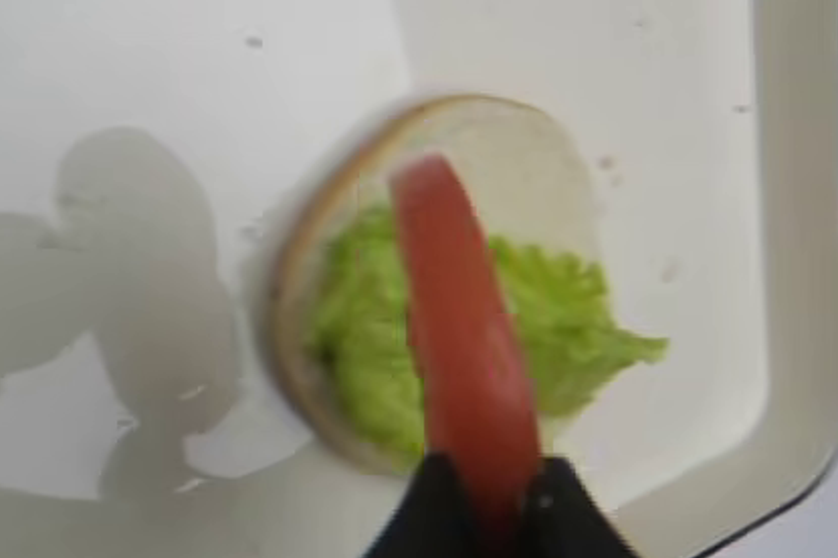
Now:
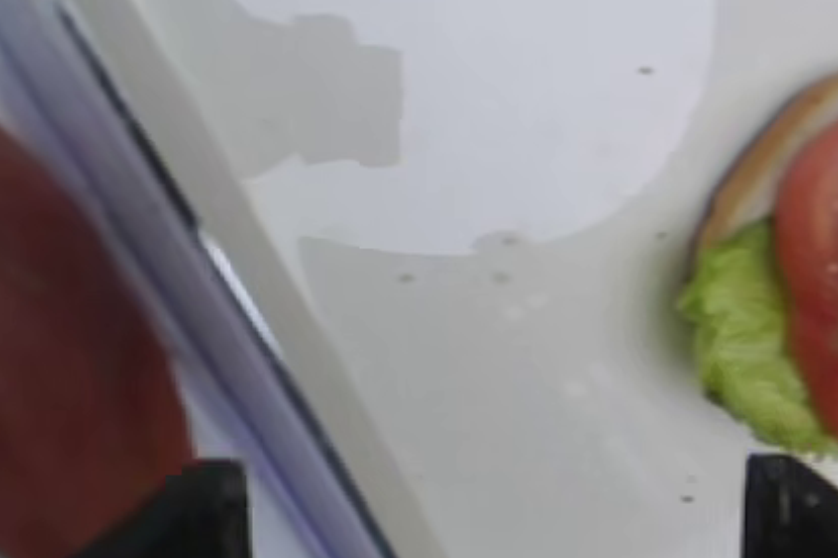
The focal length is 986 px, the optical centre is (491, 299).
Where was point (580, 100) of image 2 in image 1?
[157, 53]
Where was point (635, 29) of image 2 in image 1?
out of view
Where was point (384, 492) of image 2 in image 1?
out of view
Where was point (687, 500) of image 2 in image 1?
out of view
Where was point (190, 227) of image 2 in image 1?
out of view
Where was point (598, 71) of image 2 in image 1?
[181, 28]
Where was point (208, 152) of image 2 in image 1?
out of view
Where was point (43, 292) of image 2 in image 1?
out of view
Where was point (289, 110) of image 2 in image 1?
out of view
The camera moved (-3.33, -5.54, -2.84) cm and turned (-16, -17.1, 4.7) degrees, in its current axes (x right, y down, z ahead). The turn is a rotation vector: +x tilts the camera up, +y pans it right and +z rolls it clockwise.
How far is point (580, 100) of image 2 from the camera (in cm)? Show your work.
Match in image 1: (157, 53)
Lens distortion: small
With the camera's turn undone = (157, 53) rotated by (16, 17.1, -4.7) degrees = (414, -227)
Disparity in y = -227 - 100 = -327 px
Pixels from centre = -227 - 299 = -526 px
Depth = (focal length × move down - pixels from centre × move ahead) / disparity = (986 × (-5.54) - (-526) × (-2.84)) / (-327) = (-5462.44 - 1493.84) / (-327) = -6956.28 / (-327) = 21.3 cm
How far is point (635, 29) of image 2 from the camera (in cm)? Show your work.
Match in image 1: out of view, so can't triangulate
Depth ≈ 21.2 cm
